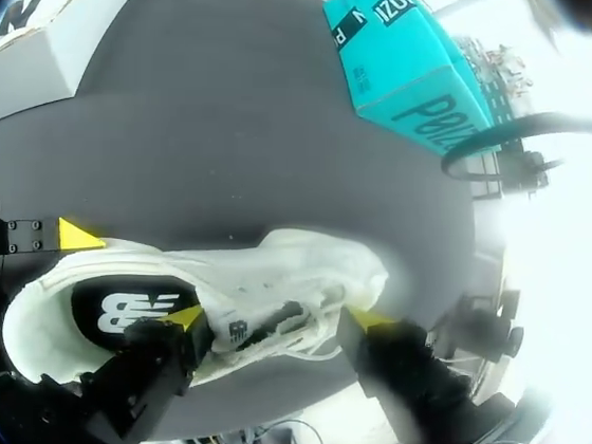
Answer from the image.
depth at pixel (442, 142) ... 34.9 cm
pixel (365, 188) distance from lens ... 27.5 cm
pixel (318, 98) camera distance ... 24.7 cm
pixel (314, 389) / pixel (329, 351) distance ... 5.9 cm
direct distance pixel (365, 188)–pixel (442, 142) ... 24.2 cm
more distant of pixel (296, 378) / pixel (184, 100) ... pixel (296, 378)
